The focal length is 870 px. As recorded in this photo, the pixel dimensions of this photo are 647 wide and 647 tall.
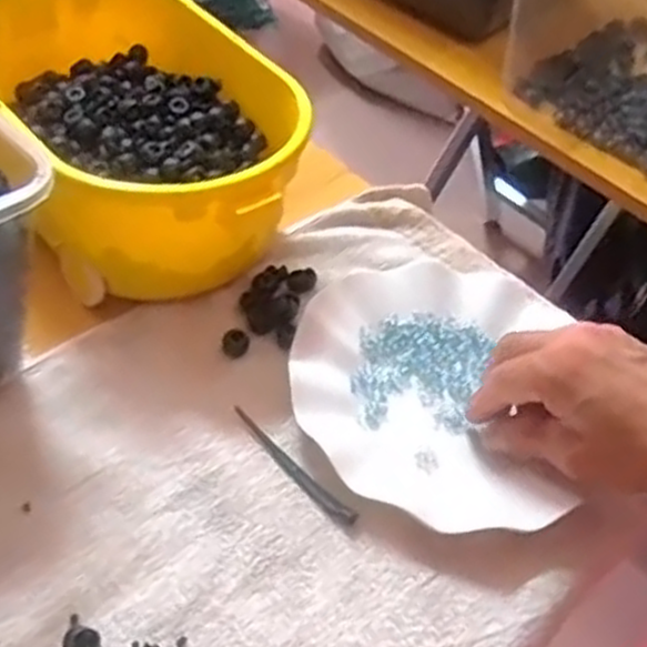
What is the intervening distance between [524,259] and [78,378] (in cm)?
104.2

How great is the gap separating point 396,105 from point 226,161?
113.0cm

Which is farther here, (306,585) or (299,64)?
(299,64)

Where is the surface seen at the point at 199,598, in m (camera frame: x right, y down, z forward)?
(-0.058, 0.128, 0.405)

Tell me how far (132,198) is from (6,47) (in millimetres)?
220

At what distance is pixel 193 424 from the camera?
464 millimetres

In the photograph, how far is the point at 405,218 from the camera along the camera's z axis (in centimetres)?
61.3

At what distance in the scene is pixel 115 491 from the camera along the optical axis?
1.434ft

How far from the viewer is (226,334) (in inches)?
19.96

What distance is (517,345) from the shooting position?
460 mm

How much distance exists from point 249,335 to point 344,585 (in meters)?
0.16

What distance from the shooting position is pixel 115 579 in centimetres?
40.6

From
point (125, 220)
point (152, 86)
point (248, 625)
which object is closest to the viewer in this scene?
point (248, 625)

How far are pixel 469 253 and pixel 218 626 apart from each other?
1.027 feet

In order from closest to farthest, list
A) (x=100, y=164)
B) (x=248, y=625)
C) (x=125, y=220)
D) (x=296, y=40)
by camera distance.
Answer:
1. (x=248, y=625)
2. (x=125, y=220)
3. (x=100, y=164)
4. (x=296, y=40)

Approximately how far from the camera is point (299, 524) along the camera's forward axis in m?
0.44

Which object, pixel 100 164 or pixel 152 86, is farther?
pixel 152 86

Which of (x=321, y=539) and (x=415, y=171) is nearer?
(x=321, y=539)

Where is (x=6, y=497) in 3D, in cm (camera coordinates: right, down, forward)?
(-15.5, 8.5, 42.6)

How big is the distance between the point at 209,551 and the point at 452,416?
159mm

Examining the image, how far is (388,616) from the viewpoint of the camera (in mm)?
411

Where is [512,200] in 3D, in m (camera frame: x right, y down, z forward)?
(0.302, -0.197, 1.380)

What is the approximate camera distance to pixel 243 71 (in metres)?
0.55
